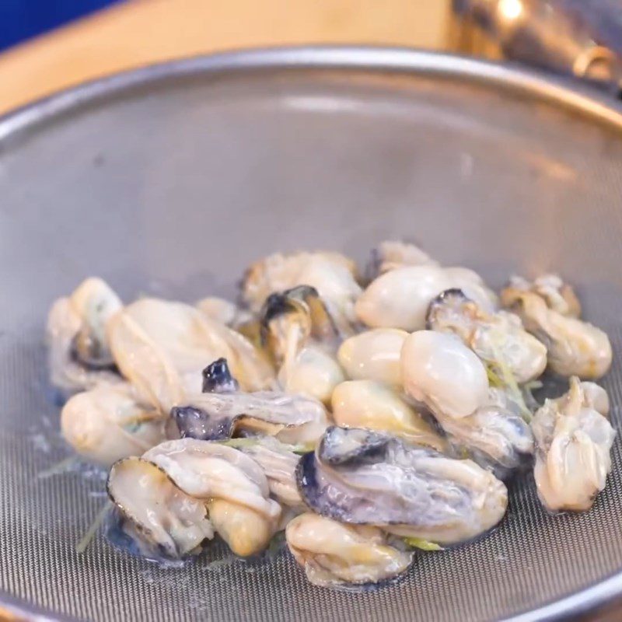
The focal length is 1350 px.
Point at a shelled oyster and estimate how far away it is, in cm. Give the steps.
Pixel: (399, 487)
Edges: (299, 464), (504, 511)
Apparent size = √((504 - 299)² + (511 - 464)²) = 210 px
Real size ≈ 5.7 cm
Depth = focal length · real size / apparent size = 1350 · 5.7 / 210 = 36.6 cm
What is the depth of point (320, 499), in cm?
36.4
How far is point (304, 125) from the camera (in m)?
0.495
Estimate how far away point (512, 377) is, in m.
0.399
